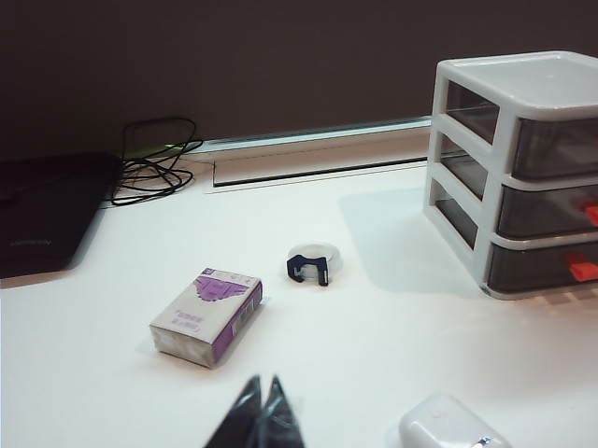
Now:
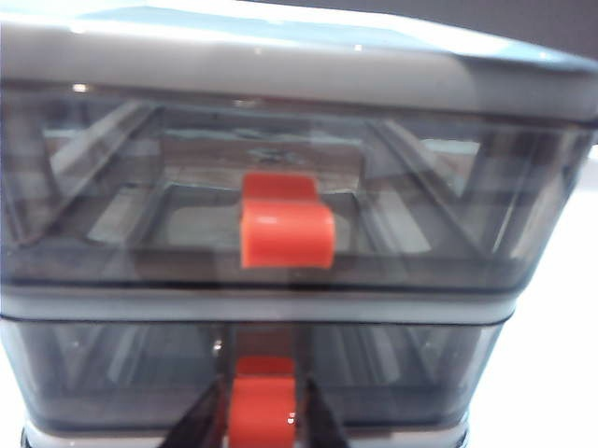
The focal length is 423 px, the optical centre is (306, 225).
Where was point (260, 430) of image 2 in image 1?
out of view
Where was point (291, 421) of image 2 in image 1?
out of view
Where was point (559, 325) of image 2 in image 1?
out of view
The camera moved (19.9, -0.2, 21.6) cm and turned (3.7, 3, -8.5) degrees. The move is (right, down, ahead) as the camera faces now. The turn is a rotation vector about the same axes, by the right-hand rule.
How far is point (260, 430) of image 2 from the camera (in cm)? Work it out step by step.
Same point in image 1: out of view, so can't triangulate
Estimated depth ~ 8.5 cm
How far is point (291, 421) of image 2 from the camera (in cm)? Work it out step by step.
Same point in image 1: out of view, so can't triangulate
Estimated depth ~ 8.7 cm
